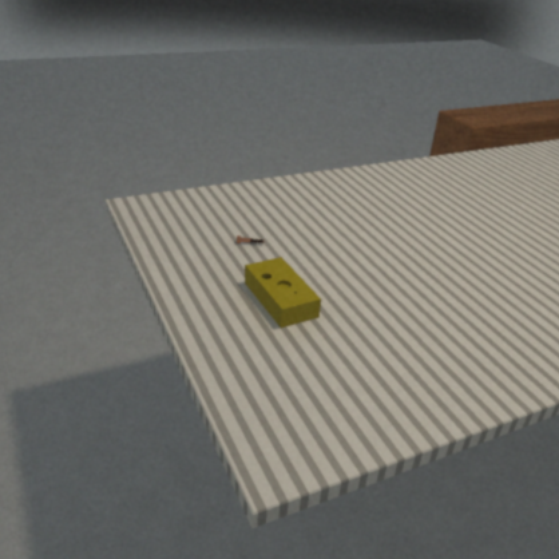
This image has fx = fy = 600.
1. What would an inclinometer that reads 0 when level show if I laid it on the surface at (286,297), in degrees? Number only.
0
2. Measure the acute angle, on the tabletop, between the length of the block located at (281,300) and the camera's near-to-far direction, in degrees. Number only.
30
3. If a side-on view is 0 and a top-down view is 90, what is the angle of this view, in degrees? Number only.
34
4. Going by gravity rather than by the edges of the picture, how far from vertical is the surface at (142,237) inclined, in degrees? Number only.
90
